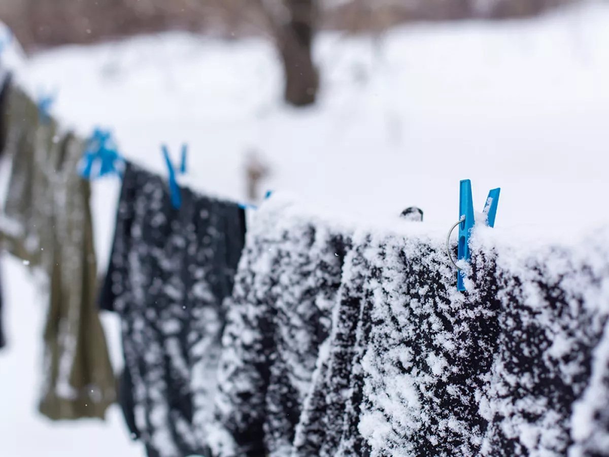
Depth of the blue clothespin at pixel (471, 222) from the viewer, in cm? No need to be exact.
46 centimeters
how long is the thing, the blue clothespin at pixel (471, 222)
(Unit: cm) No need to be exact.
7 centimeters
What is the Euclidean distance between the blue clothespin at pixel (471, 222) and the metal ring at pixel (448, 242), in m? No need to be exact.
0.02 meters
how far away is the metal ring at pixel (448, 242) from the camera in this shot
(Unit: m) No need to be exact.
0.47 meters
